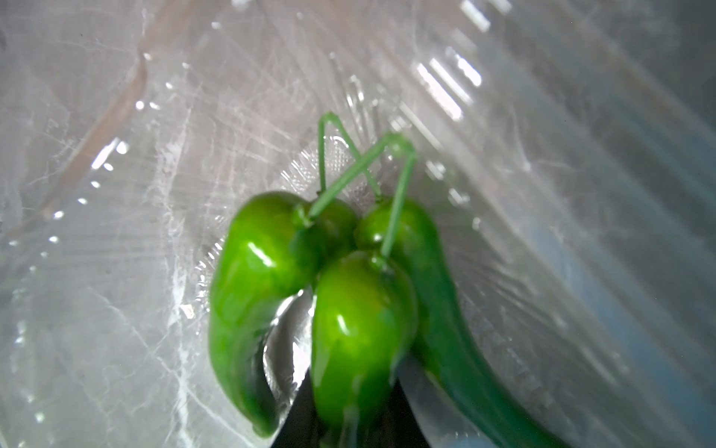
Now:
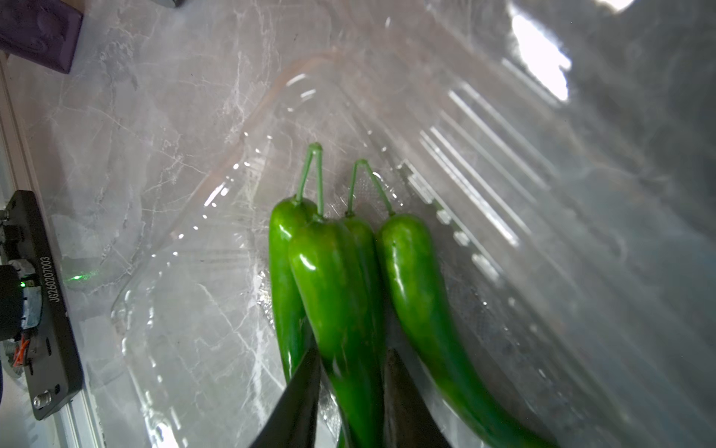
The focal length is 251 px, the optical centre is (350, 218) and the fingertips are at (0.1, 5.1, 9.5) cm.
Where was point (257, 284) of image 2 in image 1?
[179, 297]
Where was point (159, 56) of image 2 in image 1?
[35, 8]
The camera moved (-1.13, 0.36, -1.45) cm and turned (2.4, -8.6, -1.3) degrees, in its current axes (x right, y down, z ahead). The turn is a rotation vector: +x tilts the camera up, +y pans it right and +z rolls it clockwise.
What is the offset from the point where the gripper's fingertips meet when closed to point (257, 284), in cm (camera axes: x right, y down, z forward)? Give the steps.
Same point in image 1: (179, 297)
Lens distortion: small
Without the rotation = (179, 297) rotated by (-2.4, 8.6, 1.3) degrees = (226, 298)
Disparity in x = 226 − 257 = -31 px
Pixels from centre = 226 − 350 = -124 px
Depth = (focal length × move right − pixels from centre × move ahead) ÷ disparity = (251 × (-1.13) − (-124) × (-1.45)) ÷ (-31) = (-283.63 − 179.8) ÷ (-31) = -463.43 ÷ (-31) = 14.9 cm
Right of the camera ≈ -5.5 cm
Down from the camera ≈ 3.7 cm
From the fingertips = (right, down, depth) − fingertips = (-5.5, 3.7, 14.9) − (0.1, 5.1, 9.5) = (-5.6, -1.4, 5.4) cm
Between the fingers? no
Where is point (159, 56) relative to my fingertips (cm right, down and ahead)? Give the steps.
Same point in image 1: (35, 8)
Lens distortion: small
Without the rotation = (35, 8) rotated by (-2.4, 8.6, 1.3) degrees = (128, 49)
Disparity in x = 128 − 159 = -31 px
Pixels from centre = 128 − 350 = -222 px
Depth = (focal length × move right − pixels from centre × move ahead) ÷ disparity = (251 × (-1.13) − (-222) × (-1.45)) ÷ (-31) = (-283.63 − 321.9) ÷ (-31) = -605.53 ÷ (-31) = 19.5 cm
Right of the camera ≈ -14.9 cm
Down from the camera ≈ -11.8 cm
From the fingertips = (right, down, depth) − fingertips = (-14.9, -11.8, 19.5) − (0.1, 5.1, 9.5) = (-15.0, -16.9, 10.0) cm
Between the fingers? no
